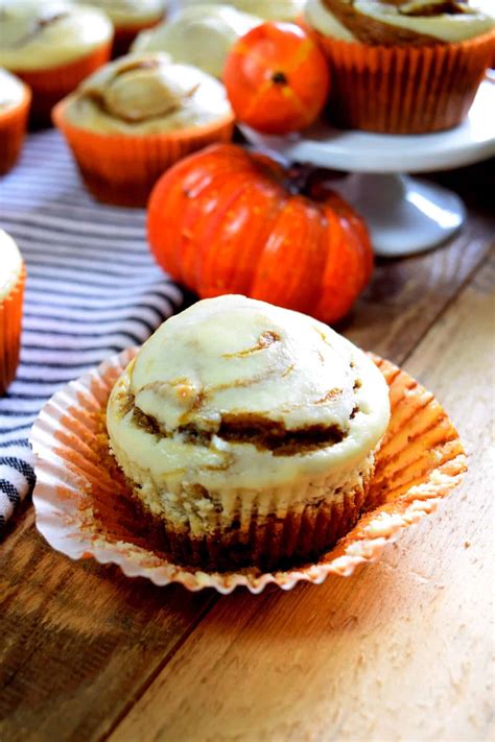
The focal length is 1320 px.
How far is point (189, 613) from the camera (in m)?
0.34
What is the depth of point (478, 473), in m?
0.38
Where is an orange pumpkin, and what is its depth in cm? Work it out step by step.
Position in the image: (258, 234)
Endpoints: (151, 194), (369, 276)
Size in the image = sqrt((369 - 151)^2 + (276 - 194)^2) = 233 px
Actual size: about 7.7 cm
Distance = focal length * actual size / size in the image = 1320 * 7.7 / 233 = 43.6 cm
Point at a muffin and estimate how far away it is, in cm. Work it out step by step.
Position in the image: (246, 433)
Endpoints: (123, 375), (366, 492)
Size in the image = sqrt((366 - 123)^2 + (492 - 375)^2) = 270 px
Actual size: about 6.8 cm
Distance = focal length * actual size / size in the image = 1320 * 6.8 / 270 = 33.2 cm
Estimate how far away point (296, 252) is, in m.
0.43
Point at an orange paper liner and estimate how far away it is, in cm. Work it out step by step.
Position in the image: (124, 543)
Endpoints: (33, 493), (460, 477)
Size in the image = sqrt((460 - 33)^2 + (493 - 477)^2) = 427 px
Actual size: about 11.3 cm
Distance = focal length * actual size / size in the image = 1320 * 11.3 / 427 = 34.9 cm
